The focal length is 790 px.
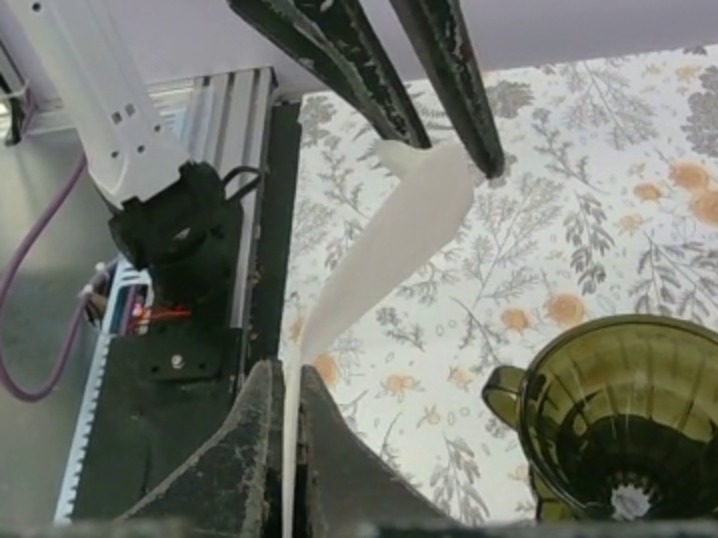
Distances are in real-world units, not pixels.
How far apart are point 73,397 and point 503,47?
0.57 m

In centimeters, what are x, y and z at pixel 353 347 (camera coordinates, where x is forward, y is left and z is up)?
(62.2, 0.6, -6.2)

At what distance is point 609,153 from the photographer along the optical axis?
2.356 feet

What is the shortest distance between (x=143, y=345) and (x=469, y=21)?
1.582 feet

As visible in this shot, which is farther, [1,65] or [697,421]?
[1,65]

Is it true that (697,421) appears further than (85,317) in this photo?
No

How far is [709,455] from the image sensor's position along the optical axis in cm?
35.5

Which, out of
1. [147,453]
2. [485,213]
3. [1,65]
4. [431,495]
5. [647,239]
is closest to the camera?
[431,495]

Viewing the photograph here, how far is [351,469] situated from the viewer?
9.4cm

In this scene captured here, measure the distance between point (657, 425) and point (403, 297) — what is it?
0.30 metres

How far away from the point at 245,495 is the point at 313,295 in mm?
579

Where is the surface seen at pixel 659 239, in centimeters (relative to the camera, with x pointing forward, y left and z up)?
(64.8, -23.9, 2.4)

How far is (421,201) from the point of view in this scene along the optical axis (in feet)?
0.51

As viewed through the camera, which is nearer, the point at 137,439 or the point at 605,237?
the point at 137,439

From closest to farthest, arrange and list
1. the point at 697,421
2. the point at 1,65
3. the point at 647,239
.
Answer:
the point at 697,421 → the point at 647,239 → the point at 1,65

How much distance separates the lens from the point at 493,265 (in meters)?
0.66

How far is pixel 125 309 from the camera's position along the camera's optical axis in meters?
0.68

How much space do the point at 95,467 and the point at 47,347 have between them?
13.9cm

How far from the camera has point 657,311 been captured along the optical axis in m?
0.60

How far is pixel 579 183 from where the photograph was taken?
70.0cm

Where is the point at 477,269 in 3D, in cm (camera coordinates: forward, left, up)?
(65.6, -9.6, 0.0)

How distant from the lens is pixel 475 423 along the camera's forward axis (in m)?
0.57

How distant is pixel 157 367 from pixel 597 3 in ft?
1.89
